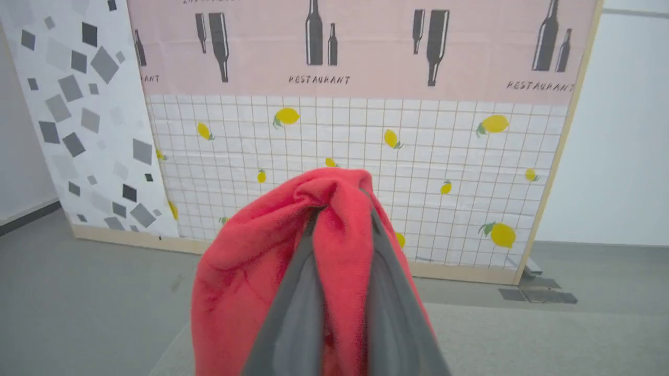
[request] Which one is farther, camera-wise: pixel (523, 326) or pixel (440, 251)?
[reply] pixel (440, 251)
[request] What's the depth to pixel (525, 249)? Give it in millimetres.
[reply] 825
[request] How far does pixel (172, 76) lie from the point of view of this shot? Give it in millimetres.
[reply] 778
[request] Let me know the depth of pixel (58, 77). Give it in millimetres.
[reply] 822
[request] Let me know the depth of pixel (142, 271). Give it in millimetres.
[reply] 968
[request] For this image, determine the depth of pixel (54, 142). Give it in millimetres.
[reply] 927
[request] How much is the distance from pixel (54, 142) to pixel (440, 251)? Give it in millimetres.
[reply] 1481
